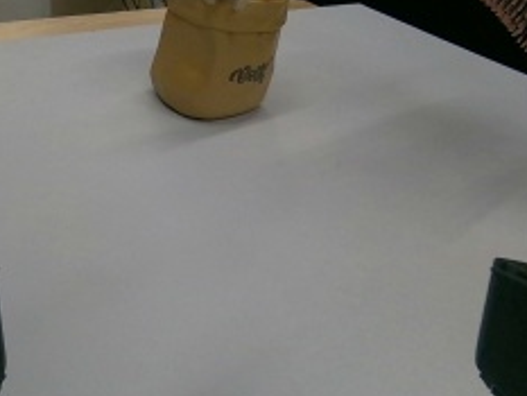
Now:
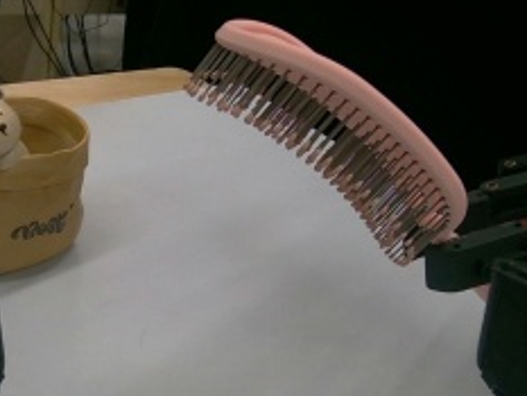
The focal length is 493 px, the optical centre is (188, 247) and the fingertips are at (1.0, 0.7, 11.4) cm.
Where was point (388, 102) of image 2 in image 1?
out of view
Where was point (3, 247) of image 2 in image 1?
[221, 90]
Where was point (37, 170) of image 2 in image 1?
[258, 15]
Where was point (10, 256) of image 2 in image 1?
[223, 100]
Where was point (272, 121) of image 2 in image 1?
out of view
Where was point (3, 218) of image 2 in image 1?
[226, 59]
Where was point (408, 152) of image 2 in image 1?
out of view
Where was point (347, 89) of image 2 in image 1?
out of view
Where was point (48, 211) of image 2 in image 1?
[258, 58]
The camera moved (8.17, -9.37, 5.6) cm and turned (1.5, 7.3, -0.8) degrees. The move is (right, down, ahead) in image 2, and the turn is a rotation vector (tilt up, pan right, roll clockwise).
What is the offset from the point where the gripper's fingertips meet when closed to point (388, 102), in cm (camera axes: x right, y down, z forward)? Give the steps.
In image 1: out of view, so can't triangulate
Depth ~ 14.7 cm
Right of the camera = (x - centre x) * depth / focal length = (388 - 188) * 14.7 / 493 = 6.0 cm
Down from the camera = (y - centre y) * depth / focal length = (102 - 247) * 14.7 / 493 = -4.3 cm
Offset = (right, down, depth) - fingertips = (6.0, -4.3, 14.7) - (1.0, 0.7, 11.4) = (5.0, -5.0, 3.3) cm
Is that point where the fingertips would close? no
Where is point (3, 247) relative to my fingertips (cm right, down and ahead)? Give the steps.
In image 1: (221, 90)
Lens distortion: small
With the camera's turn undone = (221, 90) rotated by (-1.5, -7.3, 0.8) degrees = (160, 104)
Parallax in x = 160 - 3 = 157 px
Pixels from centre = 160 - 188 = -28 px
Depth = (focal length * move right - pixels from centre * move ahead) / parallax = (493 * 8.17 - (-28) * 5.6) / 157 = (4027.81 - (-156.8)) / 157 = 4184.61 / 157 = 26.7 cm
Right of the camera = (x - centre x) * depth / focal length = (3 - 188) * 26.7 / 493 = -10.0 cm
Down from the camera = (y - centre y) * depth / focal length = (247 - 247) * 26.7 / 493 = 0.0 cm
Offset = (right, down, depth) - fingertips = (-10.0, 0.0, 26.7) - (1.0, 0.7, 11.4) = (-11.0, -0.7, 15.3) cm
Is that point where the fingertips would close? no
